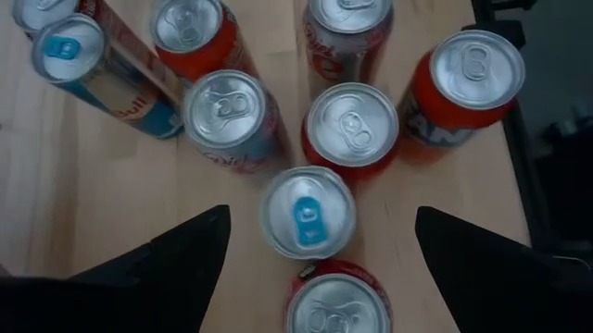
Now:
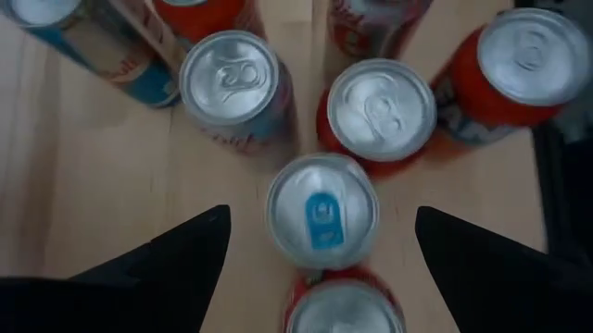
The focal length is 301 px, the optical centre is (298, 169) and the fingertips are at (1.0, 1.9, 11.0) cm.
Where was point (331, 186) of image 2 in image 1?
[313, 191]
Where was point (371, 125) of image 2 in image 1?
[345, 138]
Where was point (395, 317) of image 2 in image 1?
[378, 299]
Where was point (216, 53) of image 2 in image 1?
[212, 89]
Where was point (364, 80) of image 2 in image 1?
[337, 101]
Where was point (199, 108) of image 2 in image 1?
[201, 136]
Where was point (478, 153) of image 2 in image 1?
[455, 153]
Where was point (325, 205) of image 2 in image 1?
[309, 208]
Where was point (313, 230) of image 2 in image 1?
[300, 229]
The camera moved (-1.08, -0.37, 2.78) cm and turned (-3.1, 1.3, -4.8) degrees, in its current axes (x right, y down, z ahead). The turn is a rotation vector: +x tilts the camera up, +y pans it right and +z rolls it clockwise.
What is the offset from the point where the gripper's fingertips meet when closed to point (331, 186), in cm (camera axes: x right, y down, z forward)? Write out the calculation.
Match in image 1: (313, 191)
Lens distortion: small
Without the rotation = (313, 191) rotated by (3.1, -1.3, 4.8) degrees = (305, 176)
Shift in x = 305 − 331 = -26 px
Pixels from centre = 305 − 298 = 7 px
Depth = (focal length × move right − pixels from centre × move ahead) / shift = (301 × (-1.08) − 7 × 2.78) / (-26) = (-325.08 − 19.46) / (-26) = -344.54 / (-26) = 13.3 cm
Right of the camera = (x − centre x) × depth / focal length = (331 − 298) × 13.3 / 301 = 1.5 cm
Down from the camera = (y − centre y) × depth / focal length = (186 − 169) × 13.3 / 301 = 0.8 cm
Offset = (right, down, depth) − fingertips = (1.5, 0.8, 13.3) − (1.0, 1.9, 11.0) = (0.5, -1.1, 2.3) cm
Would the fingertips close on that exact spot? no
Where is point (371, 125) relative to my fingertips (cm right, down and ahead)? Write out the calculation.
Match in image 1: (345, 138)
Lens distortion: small
Without the rotation = (345, 138) rotated by (3.1, -1.3, 4.8) degrees = (341, 125)
Shift in x = 341 − 371 = -30 px
Pixels from centre = 341 − 298 = 43 px
Depth = (focal length × move right − pixels from centre × move ahead) / shift = (301 × (-1.08) − 43 × 2.78) / (-30) = (-325.08 − 119.54) / (-30) = -444.62 / (-30) = 14.8 cm
Right of the camera = (x − centre x) × depth / focal length = (371 − 298) × 14.8 / 301 = 3.6 cm
Down from the camera = (y − centre y) × depth / focal length = (125 − 169) × 14.8 / 301 = -2.2 cm
Offset = (right, down, depth) − fingertips = (3.6, -2.2, 14.8) − (1.0, 1.9, 11.0) = (2.6, -4.1, 3.8) cm
Would the fingertips close on that exact spot? no
